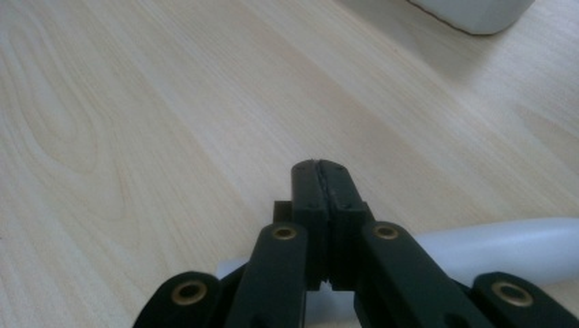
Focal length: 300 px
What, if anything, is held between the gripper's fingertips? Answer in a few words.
Nothing that can be seen.
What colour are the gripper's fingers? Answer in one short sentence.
The gripper's fingers are black.
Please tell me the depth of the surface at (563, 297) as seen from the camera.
0.096 meters
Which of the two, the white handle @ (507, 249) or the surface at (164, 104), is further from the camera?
the surface at (164, 104)
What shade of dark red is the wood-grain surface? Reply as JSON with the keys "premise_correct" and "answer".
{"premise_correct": false, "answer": "The wood-grain surface is not dark red; it is a pale beige."}
